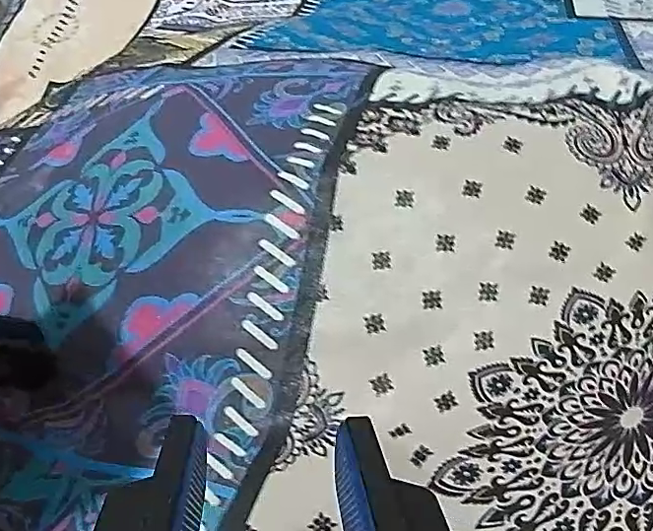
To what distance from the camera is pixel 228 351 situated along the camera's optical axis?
20.9 cm

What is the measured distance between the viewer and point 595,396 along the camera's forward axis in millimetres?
153

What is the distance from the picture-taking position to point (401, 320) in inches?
7.88

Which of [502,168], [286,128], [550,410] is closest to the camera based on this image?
[550,410]

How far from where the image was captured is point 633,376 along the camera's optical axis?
14.8 cm

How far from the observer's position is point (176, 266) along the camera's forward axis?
0.23 meters

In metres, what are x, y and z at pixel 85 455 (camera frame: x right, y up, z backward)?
(-0.084, -0.067, -0.194)

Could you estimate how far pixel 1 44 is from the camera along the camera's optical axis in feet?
1.84

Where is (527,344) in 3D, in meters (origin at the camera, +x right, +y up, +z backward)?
(0.063, -0.024, -0.182)

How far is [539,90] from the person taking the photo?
0.794 feet

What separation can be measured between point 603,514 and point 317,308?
4.64 inches

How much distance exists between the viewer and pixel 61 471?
7.53 inches

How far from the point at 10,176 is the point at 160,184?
112 millimetres

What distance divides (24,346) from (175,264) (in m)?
0.07

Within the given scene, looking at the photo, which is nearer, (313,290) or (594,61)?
(313,290)

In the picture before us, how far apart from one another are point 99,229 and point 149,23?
39.4 cm

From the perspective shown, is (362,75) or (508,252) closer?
(508,252)

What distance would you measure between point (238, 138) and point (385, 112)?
6.4cm

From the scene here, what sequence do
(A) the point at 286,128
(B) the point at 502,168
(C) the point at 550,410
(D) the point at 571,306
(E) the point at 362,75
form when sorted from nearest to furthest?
1. (C) the point at 550,410
2. (D) the point at 571,306
3. (B) the point at 502,168
4. (A) the point at 286,128
5. (E) the point at 362,75

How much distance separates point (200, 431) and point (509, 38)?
0.36m

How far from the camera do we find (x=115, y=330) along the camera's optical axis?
223 mm

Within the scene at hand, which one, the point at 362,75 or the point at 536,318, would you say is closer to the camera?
the point at 536,318

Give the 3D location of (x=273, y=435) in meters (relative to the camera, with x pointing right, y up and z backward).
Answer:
(-0.017, -0.055, -0.191)
